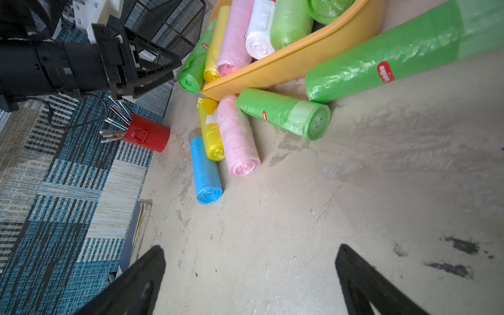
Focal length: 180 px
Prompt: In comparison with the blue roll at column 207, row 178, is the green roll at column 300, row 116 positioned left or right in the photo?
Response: right

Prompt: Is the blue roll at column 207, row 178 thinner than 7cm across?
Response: yes

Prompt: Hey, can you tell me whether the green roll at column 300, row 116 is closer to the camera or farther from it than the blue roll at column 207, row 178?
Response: closer

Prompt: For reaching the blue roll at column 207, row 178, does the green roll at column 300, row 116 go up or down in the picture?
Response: down

